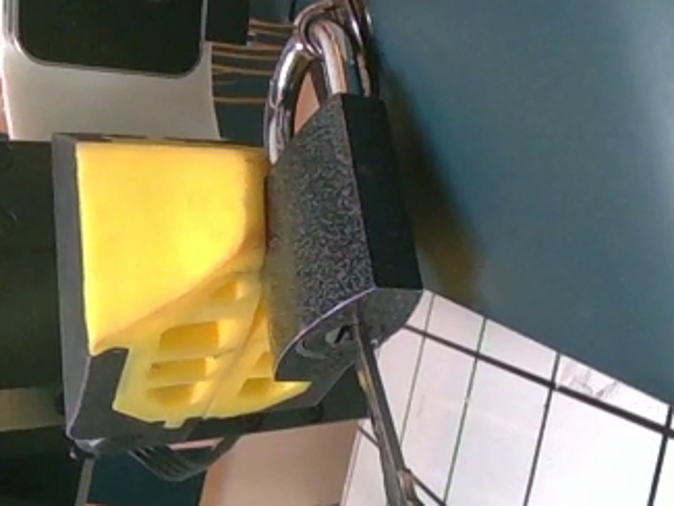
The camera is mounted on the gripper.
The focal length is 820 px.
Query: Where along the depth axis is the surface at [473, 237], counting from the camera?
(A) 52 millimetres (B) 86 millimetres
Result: B
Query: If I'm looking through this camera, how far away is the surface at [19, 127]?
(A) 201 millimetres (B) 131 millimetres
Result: A
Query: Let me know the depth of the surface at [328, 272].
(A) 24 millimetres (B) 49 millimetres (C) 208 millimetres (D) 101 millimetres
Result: D
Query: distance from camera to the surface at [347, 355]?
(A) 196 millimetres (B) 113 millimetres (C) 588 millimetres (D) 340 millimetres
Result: B
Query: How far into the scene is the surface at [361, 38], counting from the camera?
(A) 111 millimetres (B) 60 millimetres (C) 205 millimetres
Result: A
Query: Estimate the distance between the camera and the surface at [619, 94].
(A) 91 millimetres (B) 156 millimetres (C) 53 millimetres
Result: C
